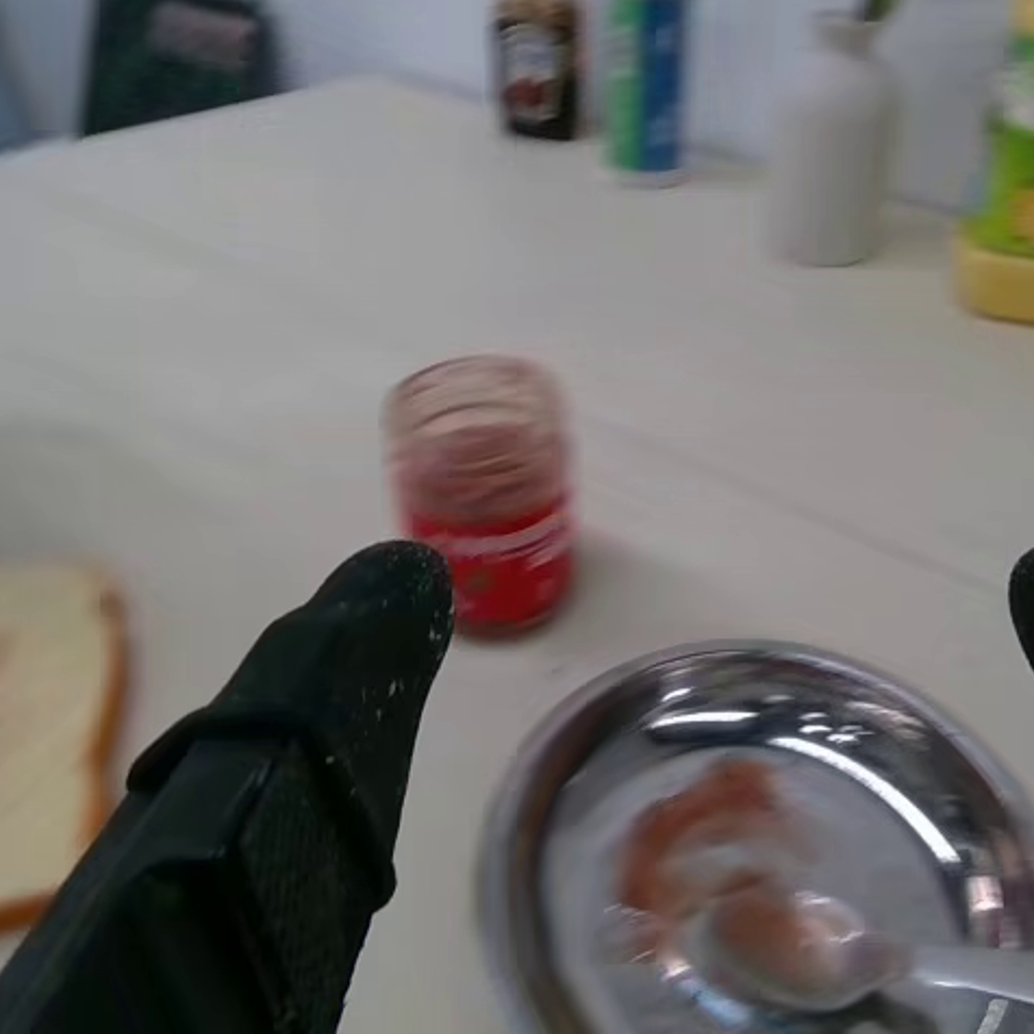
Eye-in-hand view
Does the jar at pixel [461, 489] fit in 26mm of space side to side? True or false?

false

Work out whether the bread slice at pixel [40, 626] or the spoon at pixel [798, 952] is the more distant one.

the bread slice

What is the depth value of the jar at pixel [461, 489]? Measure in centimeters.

26.1cm

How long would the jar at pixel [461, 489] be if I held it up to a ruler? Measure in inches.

3.7in

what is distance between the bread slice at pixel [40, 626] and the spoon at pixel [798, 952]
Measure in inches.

10.5in

